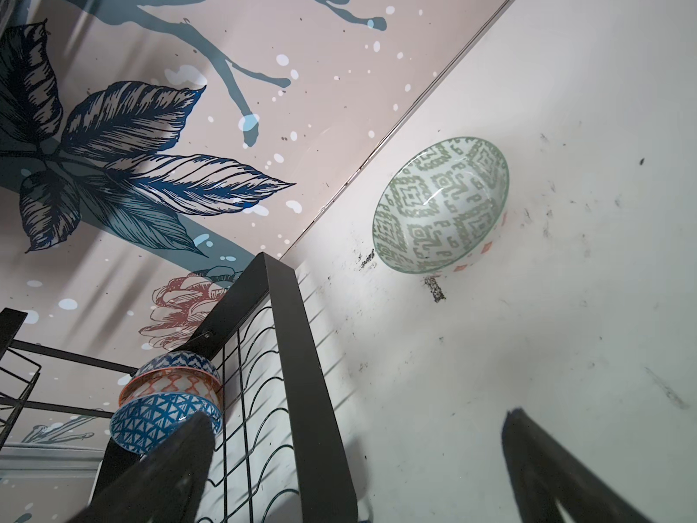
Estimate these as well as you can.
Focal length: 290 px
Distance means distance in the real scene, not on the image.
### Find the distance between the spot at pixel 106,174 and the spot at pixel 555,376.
21.0 inches.

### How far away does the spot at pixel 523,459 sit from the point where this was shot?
3.2 inches.

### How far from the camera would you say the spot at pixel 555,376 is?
7.1 inches.

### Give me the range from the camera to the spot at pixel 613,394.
6.3 inches.

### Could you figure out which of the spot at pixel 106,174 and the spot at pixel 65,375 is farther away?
The spot at pixel 65,375.

